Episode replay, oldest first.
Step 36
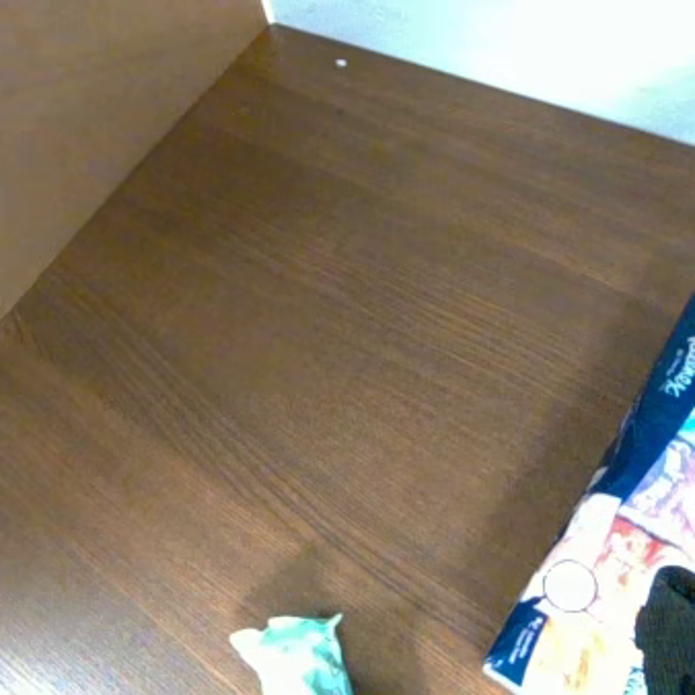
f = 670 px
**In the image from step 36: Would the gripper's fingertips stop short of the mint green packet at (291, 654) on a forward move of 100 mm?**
yes

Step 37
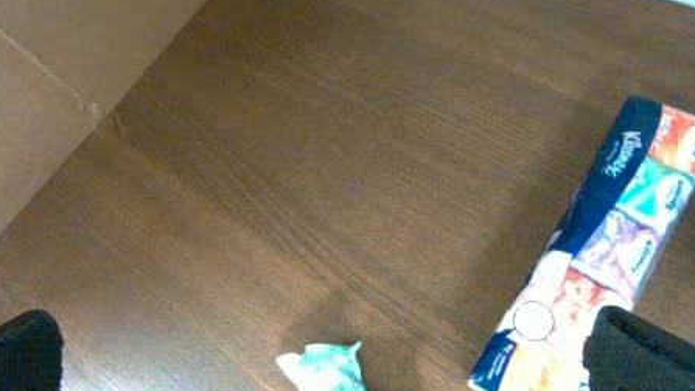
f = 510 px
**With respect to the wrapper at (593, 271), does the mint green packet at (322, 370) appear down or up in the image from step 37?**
down

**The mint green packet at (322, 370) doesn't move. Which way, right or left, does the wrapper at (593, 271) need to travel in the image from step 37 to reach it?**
left

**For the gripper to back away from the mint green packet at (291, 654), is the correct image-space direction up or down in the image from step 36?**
up

